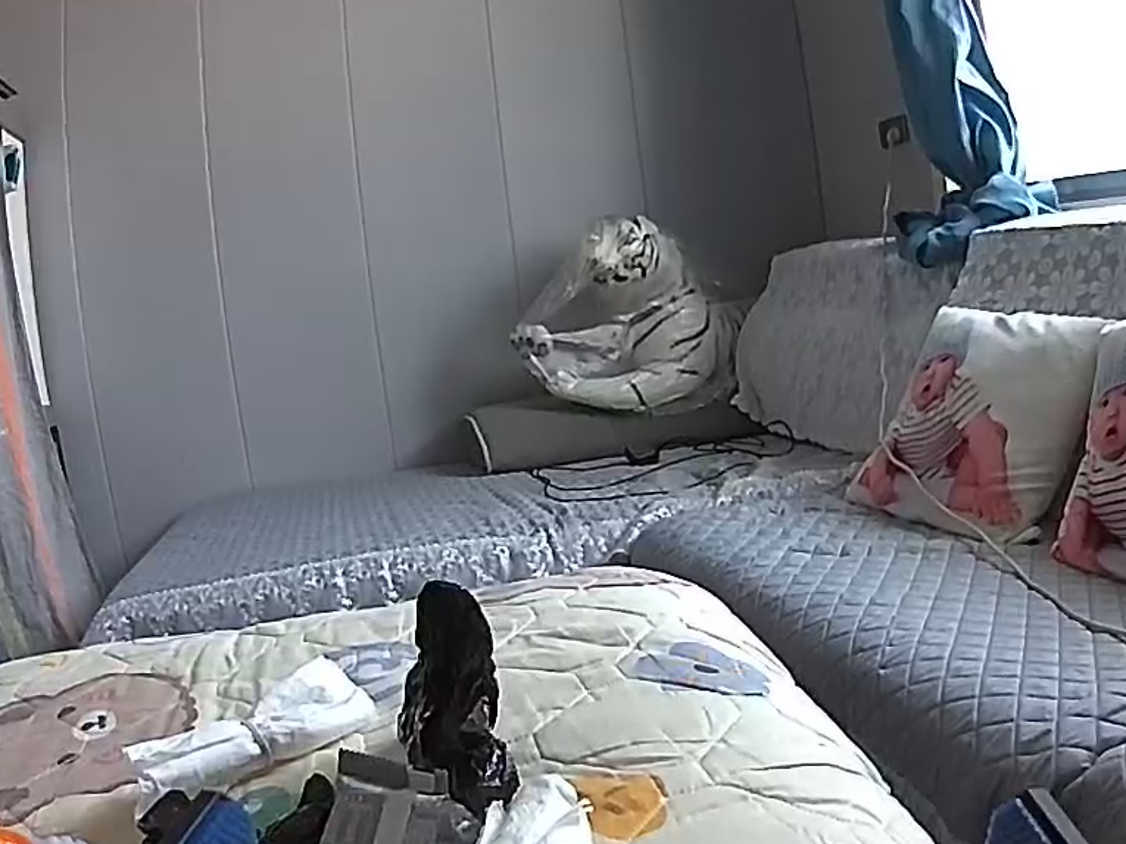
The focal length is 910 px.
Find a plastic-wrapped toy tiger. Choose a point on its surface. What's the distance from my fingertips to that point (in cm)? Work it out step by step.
Where the fingertips would meet: pixel (634, 788), depth ≈ 12.9 cm
Plastic-wrapped toy tiger: pixel (655, 342), depth ≈ 226.1 cm
Forward = object depth - fingertip depth = 226.1 - 12.9 = 213.2 cm
Right of the fingertips ≈ 7.2 cm
Down from the fingertips ≈ -53.6 cm
Straight-line distance = sqrt(forward^2 + right^2 + down^2) = sqrt(213.2^2 + 7.2^2 + (-53.6)^2) = 220.0 cm
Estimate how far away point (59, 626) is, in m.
1.693
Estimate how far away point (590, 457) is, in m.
2.162
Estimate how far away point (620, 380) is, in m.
2.222
